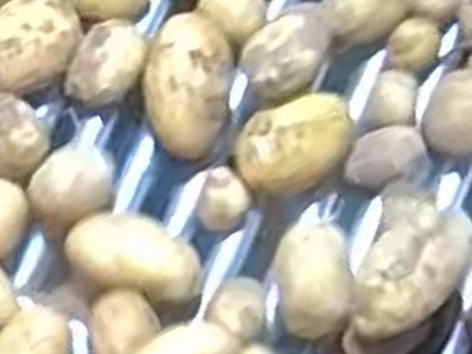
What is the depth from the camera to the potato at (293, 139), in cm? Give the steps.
Edge pixels: (233, 146), (351, 145)
Real span across the line of sight ~ 6.0 cm
Span in the image = sqrt((351 - 233)**2 + (146 - 145)**2) = 118 px
Focal length ~ 1100 px
Depth = focal length * real span / span in the image = 1100 * 6.0 / 118 = 55.9 cm
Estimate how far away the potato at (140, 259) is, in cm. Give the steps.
Edge pixels: (64, 243), (201, 275)
Real span across the line of sight ~ 7.1 cm
Span in the image = sqrt((201 - 64)**2 + (275 - 243)**2) = 141 px
Depth = focal length * real span / span in the image = 1100 * 7.1 / 141 = 55.4 cm
